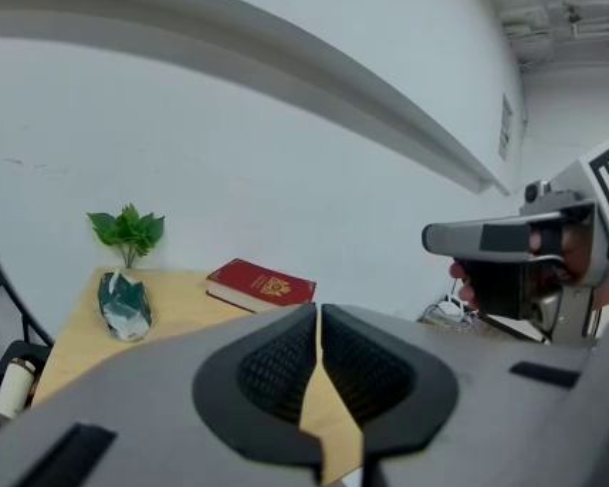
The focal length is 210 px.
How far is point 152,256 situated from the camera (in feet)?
1.96

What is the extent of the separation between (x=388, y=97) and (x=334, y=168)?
358 millimetres

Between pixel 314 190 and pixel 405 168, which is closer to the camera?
pixel 314 190

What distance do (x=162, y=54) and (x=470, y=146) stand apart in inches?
59.24

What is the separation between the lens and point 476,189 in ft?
4.89

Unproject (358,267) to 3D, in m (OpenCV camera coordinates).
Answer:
(0.259, 0.121, 1.032)

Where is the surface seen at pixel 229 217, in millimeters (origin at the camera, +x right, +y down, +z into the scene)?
(-240, -77, 666)

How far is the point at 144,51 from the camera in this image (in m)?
0.36

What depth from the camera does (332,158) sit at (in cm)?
75.3

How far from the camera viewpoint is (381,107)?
764 millimetres

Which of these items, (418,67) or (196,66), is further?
(418,67)

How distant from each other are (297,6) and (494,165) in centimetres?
178.9

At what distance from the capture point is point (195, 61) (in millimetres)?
435

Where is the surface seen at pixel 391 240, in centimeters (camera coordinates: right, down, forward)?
(45.5, -0.5, 108.6)

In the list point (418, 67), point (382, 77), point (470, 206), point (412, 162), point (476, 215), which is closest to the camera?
point (382, 77)

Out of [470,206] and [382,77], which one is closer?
[382,77]

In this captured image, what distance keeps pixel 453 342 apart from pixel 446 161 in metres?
1.46

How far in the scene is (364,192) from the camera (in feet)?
2.90

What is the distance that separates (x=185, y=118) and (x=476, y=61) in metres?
1.65

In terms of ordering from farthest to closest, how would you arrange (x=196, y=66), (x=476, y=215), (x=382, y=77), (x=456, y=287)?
(x=456, y=287) → (x=476, y=215) → (x=382, y=77) → (x=196, y=66)

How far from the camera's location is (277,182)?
2.276 feet

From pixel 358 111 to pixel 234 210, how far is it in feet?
1.99

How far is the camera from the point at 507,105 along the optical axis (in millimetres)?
1206
